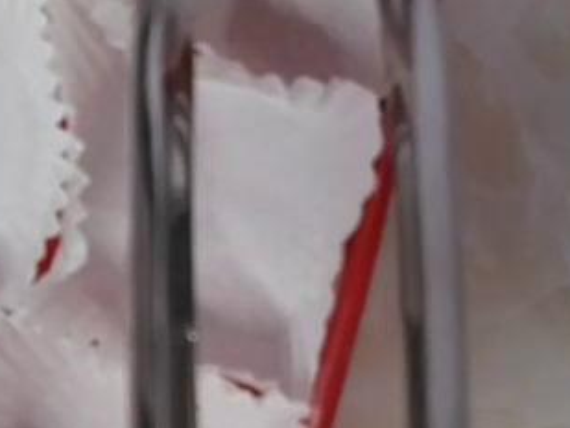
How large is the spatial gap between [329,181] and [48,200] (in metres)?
0.054

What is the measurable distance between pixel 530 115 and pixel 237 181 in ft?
0.214

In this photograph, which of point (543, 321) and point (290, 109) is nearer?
point (290, 109)

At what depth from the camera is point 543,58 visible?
7.77 inches

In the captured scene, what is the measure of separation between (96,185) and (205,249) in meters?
0.029

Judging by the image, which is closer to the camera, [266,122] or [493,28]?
[266,122]

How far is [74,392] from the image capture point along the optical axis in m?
0.185

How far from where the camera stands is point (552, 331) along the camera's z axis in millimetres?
198

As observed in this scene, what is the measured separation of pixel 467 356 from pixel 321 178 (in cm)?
6.0

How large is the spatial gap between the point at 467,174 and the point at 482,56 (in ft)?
0.084

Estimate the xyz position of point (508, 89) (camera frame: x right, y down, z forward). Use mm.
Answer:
(48, -26, 197)

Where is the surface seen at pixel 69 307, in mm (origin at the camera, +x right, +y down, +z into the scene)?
(-40, 17, 171)

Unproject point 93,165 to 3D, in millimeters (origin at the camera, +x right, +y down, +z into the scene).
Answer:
(-35, -9, 168)

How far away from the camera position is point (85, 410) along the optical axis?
7.35 inches

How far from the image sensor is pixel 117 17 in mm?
166

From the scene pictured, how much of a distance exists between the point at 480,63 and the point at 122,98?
0.077 metres

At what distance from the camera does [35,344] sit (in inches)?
6.97

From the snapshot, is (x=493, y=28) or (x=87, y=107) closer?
(x=87, y=107)

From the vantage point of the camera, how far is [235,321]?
18.7 centimetres

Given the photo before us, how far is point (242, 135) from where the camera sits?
0.179 m

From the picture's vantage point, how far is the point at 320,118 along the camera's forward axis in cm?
15.9
